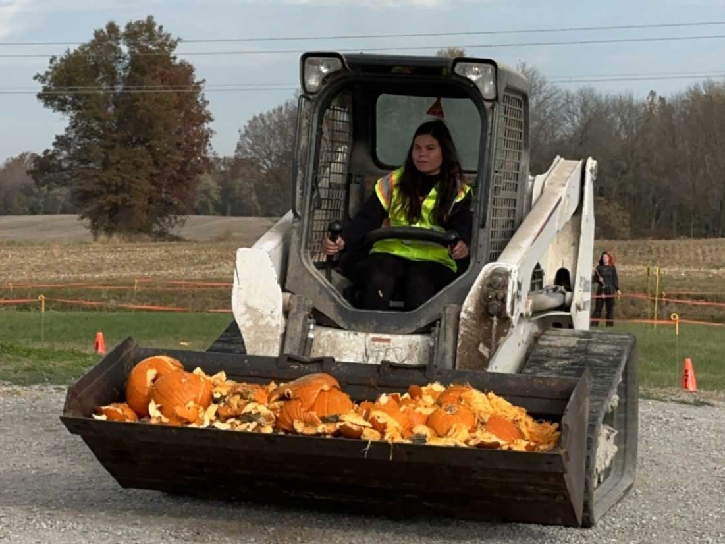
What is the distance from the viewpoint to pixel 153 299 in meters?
33.6

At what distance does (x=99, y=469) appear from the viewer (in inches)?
345

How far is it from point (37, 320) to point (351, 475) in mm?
20575

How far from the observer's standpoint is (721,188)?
7924cm

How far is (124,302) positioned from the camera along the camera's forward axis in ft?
108

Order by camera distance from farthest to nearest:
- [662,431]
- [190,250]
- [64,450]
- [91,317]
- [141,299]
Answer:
[190,250], [141,299], [91,317], [662,431], [64,450]

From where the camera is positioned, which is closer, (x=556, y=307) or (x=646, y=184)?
(x=556, y=307)

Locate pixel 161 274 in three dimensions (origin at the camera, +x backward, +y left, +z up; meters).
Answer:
(-43.05, 6.18, -0.07)

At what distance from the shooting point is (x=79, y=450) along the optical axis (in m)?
9.60

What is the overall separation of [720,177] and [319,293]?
74377 mm

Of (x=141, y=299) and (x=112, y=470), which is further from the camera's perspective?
(x=141, y=299)

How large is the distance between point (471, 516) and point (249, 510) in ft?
4.46

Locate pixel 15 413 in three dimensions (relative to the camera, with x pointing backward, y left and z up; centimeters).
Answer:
(-1145, 284, -116)

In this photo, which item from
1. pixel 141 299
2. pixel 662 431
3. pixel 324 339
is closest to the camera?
pixel 324 339

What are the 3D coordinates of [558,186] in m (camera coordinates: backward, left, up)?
(-8.79, -1.23, 0.54)

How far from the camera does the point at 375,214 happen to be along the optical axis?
857cm

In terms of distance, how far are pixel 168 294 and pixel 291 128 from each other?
26.2m

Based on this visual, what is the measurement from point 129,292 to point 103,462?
27542mm

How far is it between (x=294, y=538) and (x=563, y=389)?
4.97 ft

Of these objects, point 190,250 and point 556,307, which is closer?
point 556,307

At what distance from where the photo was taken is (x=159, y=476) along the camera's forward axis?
7.13m

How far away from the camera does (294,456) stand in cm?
648

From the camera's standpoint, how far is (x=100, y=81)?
70591 mm
